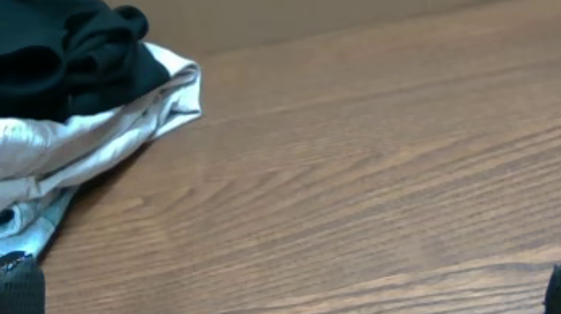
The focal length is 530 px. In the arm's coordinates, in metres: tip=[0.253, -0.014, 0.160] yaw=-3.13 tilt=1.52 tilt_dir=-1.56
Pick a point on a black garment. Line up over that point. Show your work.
Black garment: at (31, 54)
Spot straight below the gripper: below the image
Offset right in the image ≈ -0.170 m
Offset up in the image ≈ 0.231 m
Image right, in the arm's axes = (cos(yaw), sin(yaw)) = (cos(-3.13), sin(-3.13)) = (-1.000, -0.012)
Image up, in the arm's axes = (-sin(yaw), cos(yaw)) = (0.012, -1.000)
Move = offset right · image right + offset up · image up = -0.170 · (-1.000, -0.012) + 0.231 · (0.012, -1.000) = (0.173, -0.229) m
Goal = tip + move = (0.253, -0.014) + (0.173, -0.229) = (0.426, -0.243) m
Distance to move = √(0.173² + (-0.229)²) = 0.287 m
Lined up before the move (within 0.02 m)? 0.287 ≥ 0.02, so no
